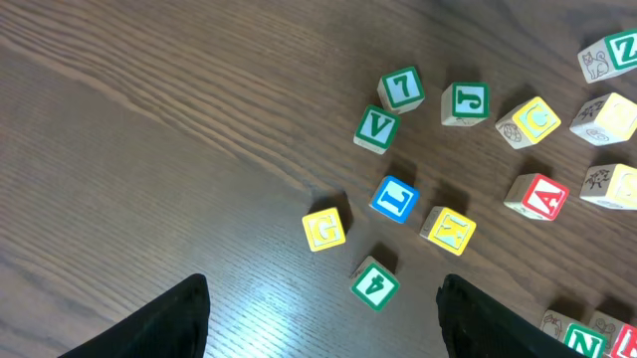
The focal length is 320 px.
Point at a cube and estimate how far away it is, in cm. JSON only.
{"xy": [531, 120], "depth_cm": 26.2}
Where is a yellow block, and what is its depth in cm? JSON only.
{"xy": [321, 223], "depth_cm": 26.8}
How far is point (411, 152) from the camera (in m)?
0.297
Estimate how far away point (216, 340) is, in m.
0.297
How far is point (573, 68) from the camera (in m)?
0.292
